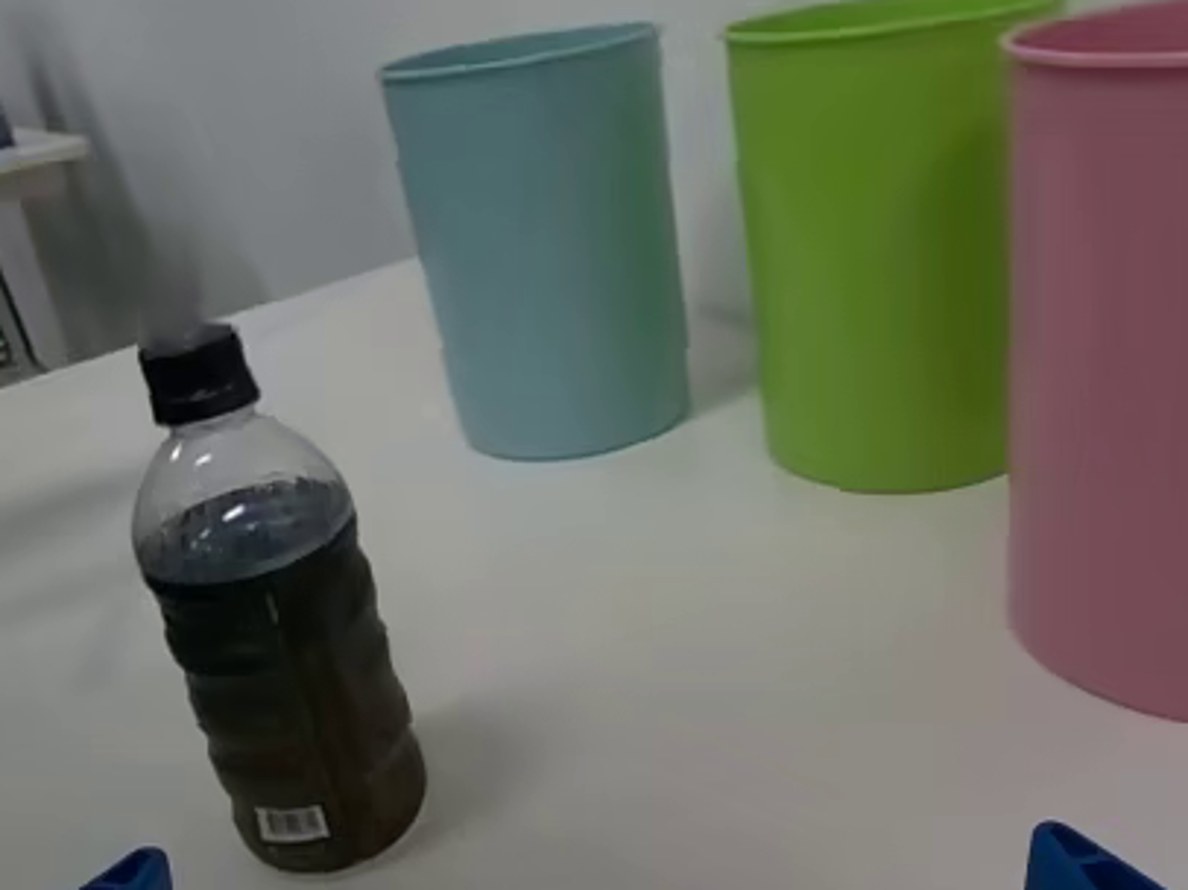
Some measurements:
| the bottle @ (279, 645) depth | 35 cm |
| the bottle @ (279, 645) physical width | 7 cm |
